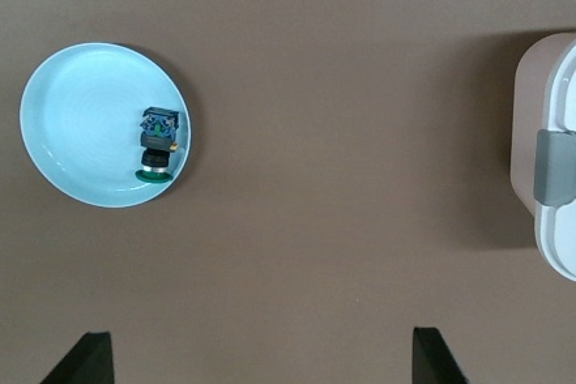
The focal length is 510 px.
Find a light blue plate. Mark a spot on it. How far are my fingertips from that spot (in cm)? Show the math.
Where the fingertips would meet: at (266, 338), depth ≈ 16.4 cm
Light blue plate: at (86, 98), depth ≈ 55.3 cm
Ahead = object depth - fingertip depth = 55.3 - 16.4 = 38.9 cm
Right of the fingertips ≈ -22.1 cm
Down from the fingertips ≈ -11.5 cm
Total distance = √(ahead² + right² + down²) = √(38.9² + (-22.1)² + (-11.5)²) = 46.2 cm
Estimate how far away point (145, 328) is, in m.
0.641
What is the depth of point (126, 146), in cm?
56.7
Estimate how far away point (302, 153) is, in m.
0.574
